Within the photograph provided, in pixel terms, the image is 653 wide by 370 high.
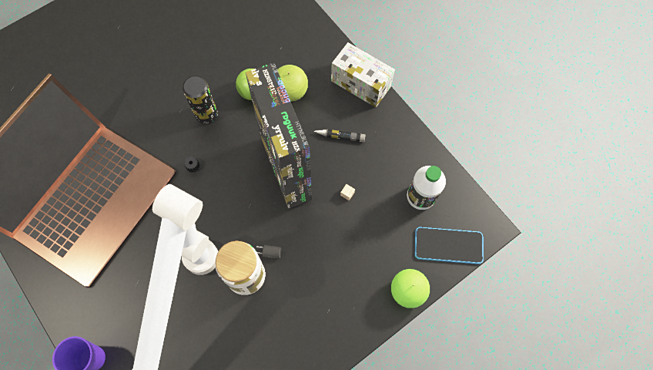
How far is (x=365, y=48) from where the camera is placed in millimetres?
2133

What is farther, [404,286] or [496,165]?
[496,165]

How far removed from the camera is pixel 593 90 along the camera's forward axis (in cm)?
208.4

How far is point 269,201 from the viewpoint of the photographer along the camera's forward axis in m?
1.240

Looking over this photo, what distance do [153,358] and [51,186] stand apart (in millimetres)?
486

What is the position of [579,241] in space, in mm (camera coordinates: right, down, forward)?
(854, 191, 1891)

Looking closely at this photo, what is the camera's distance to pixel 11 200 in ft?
3.793

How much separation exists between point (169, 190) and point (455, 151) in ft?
4.263

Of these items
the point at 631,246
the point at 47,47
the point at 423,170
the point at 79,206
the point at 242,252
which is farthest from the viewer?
the point at 631,246

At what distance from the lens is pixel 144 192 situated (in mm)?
1232

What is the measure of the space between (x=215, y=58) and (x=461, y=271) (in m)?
0.762

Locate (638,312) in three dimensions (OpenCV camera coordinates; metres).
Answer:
(1.012, 0.413, 1.814)

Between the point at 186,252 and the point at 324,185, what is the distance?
359 mm

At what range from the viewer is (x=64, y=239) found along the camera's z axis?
1.193 m

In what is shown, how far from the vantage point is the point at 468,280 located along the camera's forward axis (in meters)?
1.842

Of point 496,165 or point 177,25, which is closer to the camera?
point 177,25

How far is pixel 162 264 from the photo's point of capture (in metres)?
0.940
